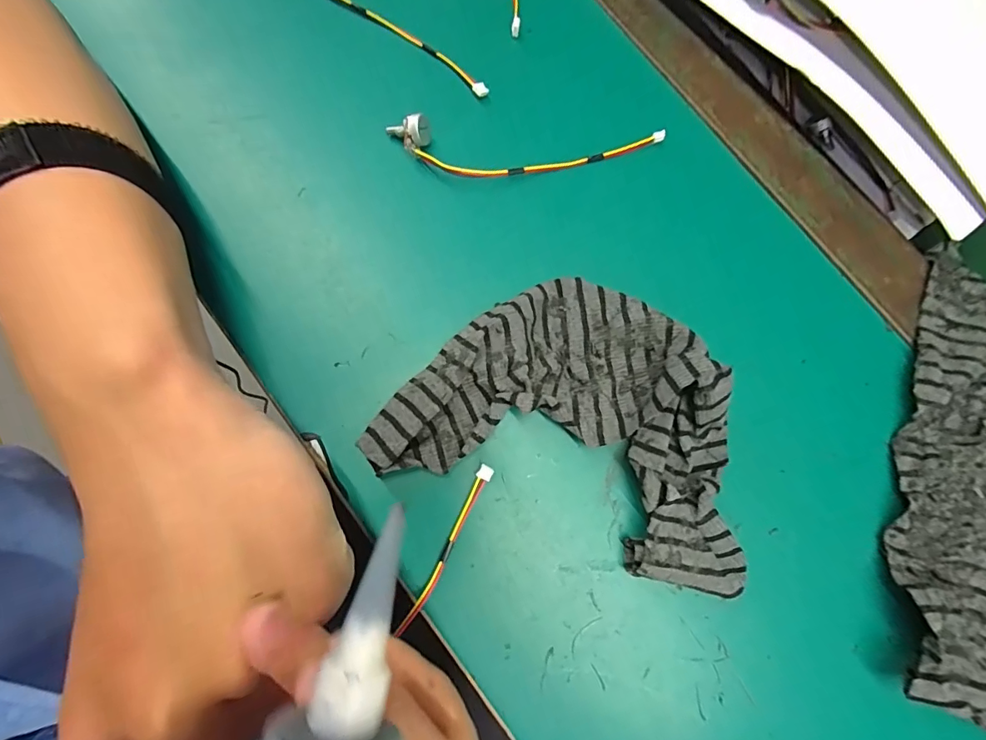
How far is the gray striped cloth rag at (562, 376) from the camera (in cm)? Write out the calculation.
Edge pixels: (363, 431), (745, 583)
Physical size ~ 20.8 cm
Size in the image = sqrt((745 - 363)**2 + (583 - 431)**2) = 411 px
Focal length ~ 460 px
Distance from the camera = focal length * physical size / size in the image = 460 * 20.8 / 411 = 23.3 cm
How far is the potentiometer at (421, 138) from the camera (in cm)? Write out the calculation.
Edge pixels: (385, 128), (652, 145)
Physical size ~ 15.4 cm
Size in the image = sqrt((652 - 385)**2 + (145 - 128)**2) = 268 px
Distance from the camera = focal length * physical size / size in the image = 460 * 15.4 / 268 = 26.4 cm
